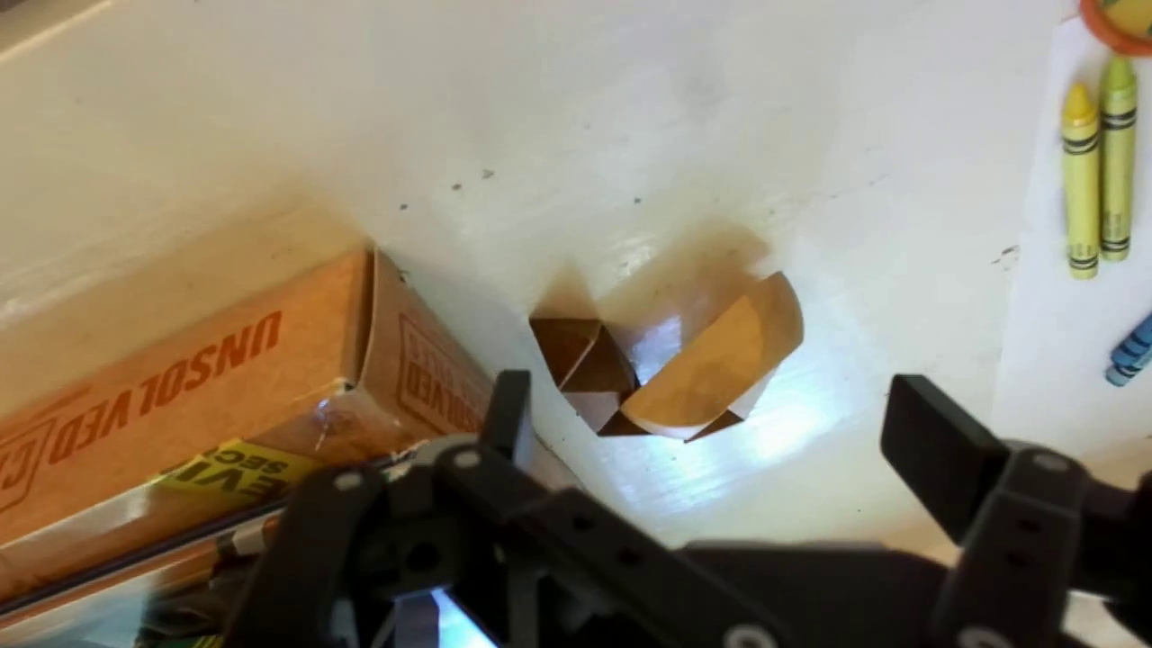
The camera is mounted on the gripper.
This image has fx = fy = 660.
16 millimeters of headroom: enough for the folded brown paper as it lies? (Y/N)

N

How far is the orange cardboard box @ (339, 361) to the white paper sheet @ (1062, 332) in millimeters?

287

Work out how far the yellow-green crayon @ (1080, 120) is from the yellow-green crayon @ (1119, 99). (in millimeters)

11

